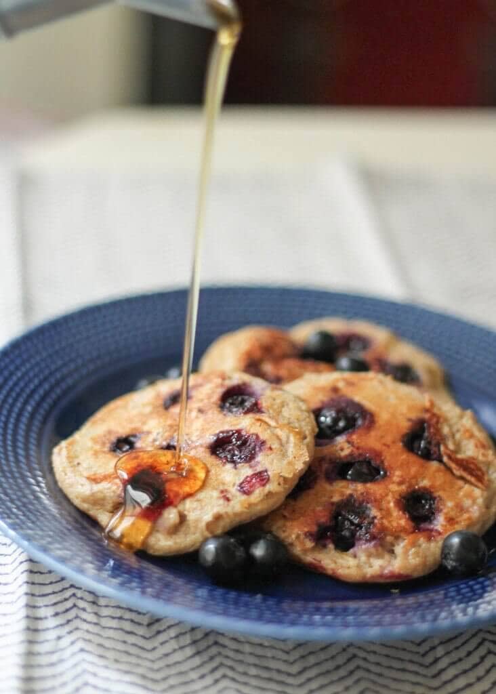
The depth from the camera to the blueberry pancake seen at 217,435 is 19.5 inches.
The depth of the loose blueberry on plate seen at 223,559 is 17.9 inches.
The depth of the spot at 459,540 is 18.4 inches.
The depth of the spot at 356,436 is 19.9 inches.
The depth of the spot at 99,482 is 19.2 inches.
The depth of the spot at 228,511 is 18.3 inches.
